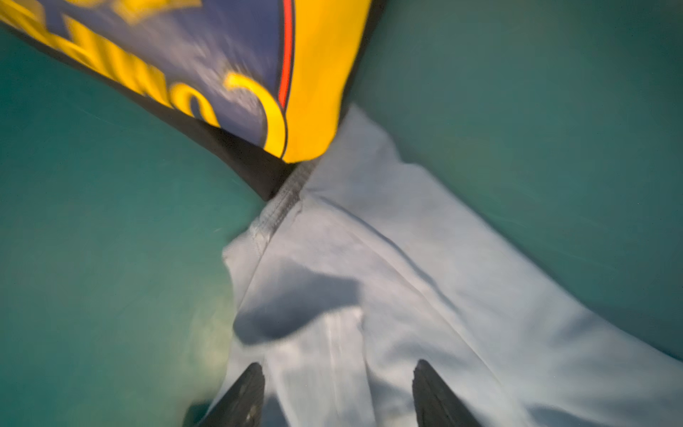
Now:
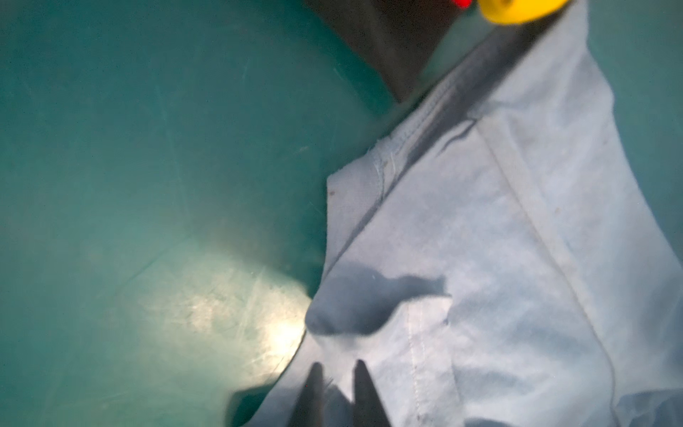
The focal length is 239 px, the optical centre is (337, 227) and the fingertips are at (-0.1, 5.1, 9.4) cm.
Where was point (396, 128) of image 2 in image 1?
[262, 212]
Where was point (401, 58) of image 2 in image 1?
[255, 176]
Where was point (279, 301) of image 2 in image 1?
[210, 335]
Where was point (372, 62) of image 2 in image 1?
[241, 179]
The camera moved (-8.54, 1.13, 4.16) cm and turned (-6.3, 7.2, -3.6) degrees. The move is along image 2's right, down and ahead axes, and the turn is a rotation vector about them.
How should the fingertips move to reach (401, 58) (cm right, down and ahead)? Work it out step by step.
Match in image 1: (255, 176)
Lens distortion: small
With the camera's turn undone = (255, 176) rotated by (6.3, -7.2, 3.6) degrees = (221, 138)
Parallax in x = 221 − 401 = -180 px
Pixels from centre = 221 − 337 = -116 px
Depth = (focal length × move right − pixels from centre × move ahead) ÷ parallax = (239 × (-8.54) − (-116) × 4.16) ÷ (-180) = (-2041.06 − (-482.56)) ÷ (-180) = -1558.5 ÷ (-180) = 8.7 cm
Right of the camera ≈ 2.3 cm
Down from the camera ≈ -5.7 cm
From the fingertips = (right, down, depth) − fingertips = (2.3, -5.7, 8.7) − (-0.1, 5.1, 9.4) = (2.4, -10.8, -0.7) cm
Between the fingers? no
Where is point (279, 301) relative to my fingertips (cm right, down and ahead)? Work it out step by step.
Match in image 1: (210, 335)
Lens distortion: small
With the camera's turn undone = (210, 335) rotated by (6.3, -7.2, 3.6) degrees = (169, 303)
Parallax in x = 169 − 279 = -110 px
Pixels from centre = 169 − 337 = -168 px
Depth = (focal length × move right − pixels from centre × move ahead) ÷ parallax = (239 × (-8.54) − (-168) × 4.16) ÷ (-110) = (-2041.06 − (-698.88)) ÷ (-110) = -1342.18 ÷ (-110) = 12.2 cm
Right of the camera ≈ -3.0 cm
Down from the camera ≈ 3.5 cm
From the fingertips = (right, down, depth) − fingertips = (-3.0, 3.5, 12.2) − (-0.1, 5.1, 9.4) = (-2.9, -1.6, 2.8) cm
Between the fingers? no
